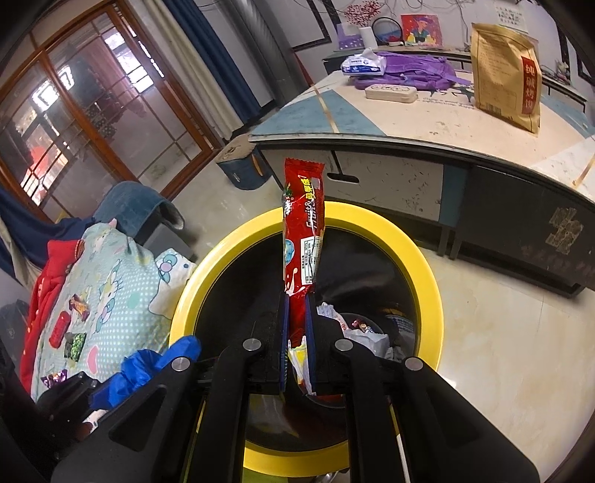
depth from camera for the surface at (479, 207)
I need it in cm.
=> The depth is 39.3 cm.
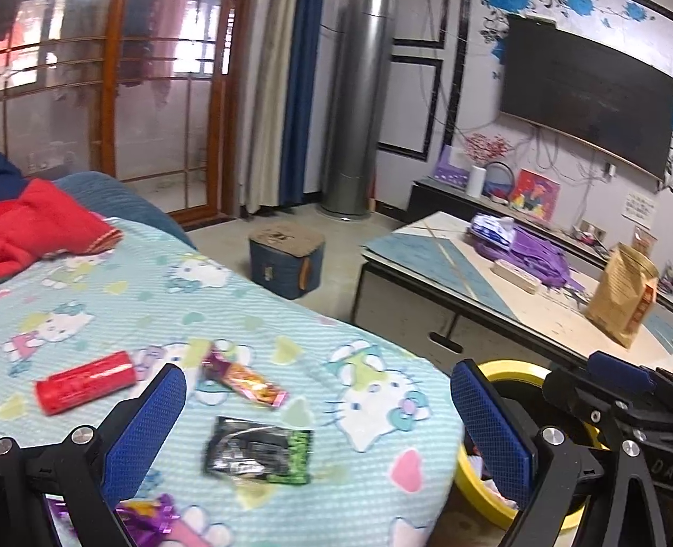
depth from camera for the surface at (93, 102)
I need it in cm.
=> The depth is 117.6 cm.
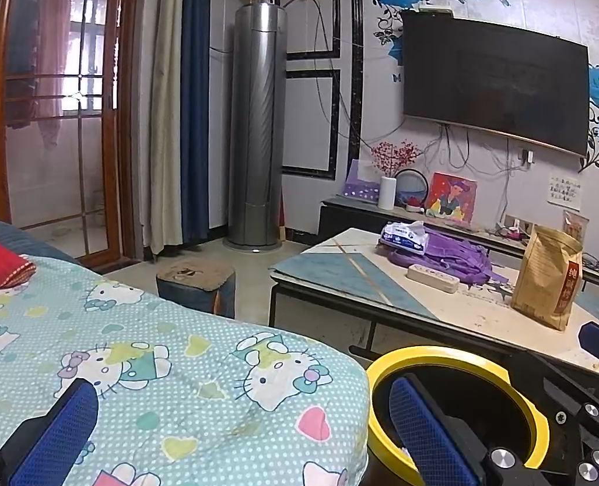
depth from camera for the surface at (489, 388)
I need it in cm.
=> The depth is 46.5 cm.
